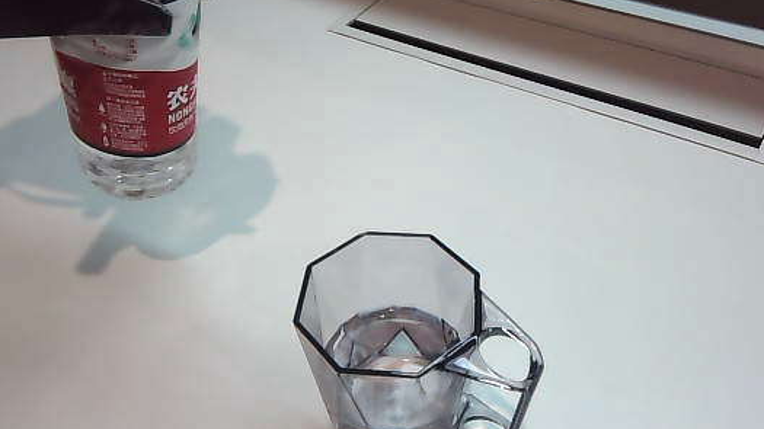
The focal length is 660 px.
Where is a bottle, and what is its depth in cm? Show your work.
Position in the image: (127, 85)
Edge pixels: (55, 55), (197, 46)
Span in pixels = √((197 - 55)² + (55 - 46)²) = 142 px
Real span ≈ 6.4 cm
Depth = focal length · real span / span in pixels = 660 · 6.4 / 142 = 29.7 cm
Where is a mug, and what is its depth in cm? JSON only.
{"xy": [395, 320], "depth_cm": 33.3}
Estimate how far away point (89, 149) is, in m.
0.344
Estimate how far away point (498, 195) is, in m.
0.468
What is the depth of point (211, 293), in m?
0.416
